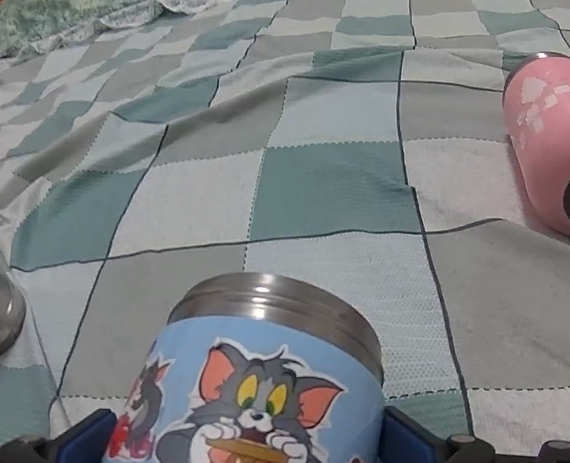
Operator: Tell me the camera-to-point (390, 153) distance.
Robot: 31.4 cm
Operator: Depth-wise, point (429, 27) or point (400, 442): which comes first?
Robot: point (400, 442)
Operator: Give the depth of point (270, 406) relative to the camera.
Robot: 9.3 cm
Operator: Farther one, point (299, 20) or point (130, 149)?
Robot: point (299, 20)
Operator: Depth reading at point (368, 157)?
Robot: 31.5 cm
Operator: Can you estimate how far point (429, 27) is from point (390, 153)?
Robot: 32.8 cm
